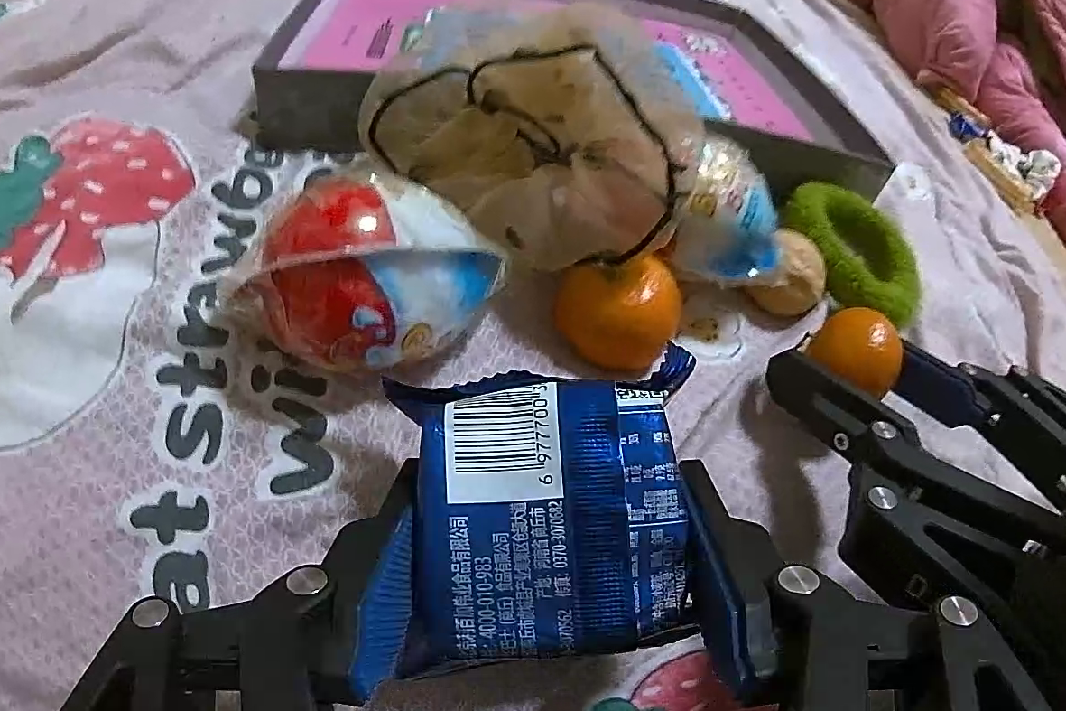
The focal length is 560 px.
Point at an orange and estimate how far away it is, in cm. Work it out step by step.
Position in the image: (615, 313)
Endpoints: (555, 326), (681, 307)
Apparent span = sqrt((681 - 555)^2 + (326 - 307)^2) = 127 px
Actual span: about 4.0 cm
Depth = focal length * actual span / apparent span = 560 * 4.0 / 127 = 17.6 cm
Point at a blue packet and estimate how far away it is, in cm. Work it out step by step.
Position in the image: (550, 534)
Endpoints: (414, 523), (682, 493)
Apparent span = sqrt((682 - 414)^2 + (523 - 493)^2) = 270 px
Actual span: about 5.0 cm
Depth = focal length * actual span / apparent span = 560 * 5.0 / 270 = 10.4 cm
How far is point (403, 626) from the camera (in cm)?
8.5
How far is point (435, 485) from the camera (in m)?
0.10
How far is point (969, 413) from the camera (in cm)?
14.5
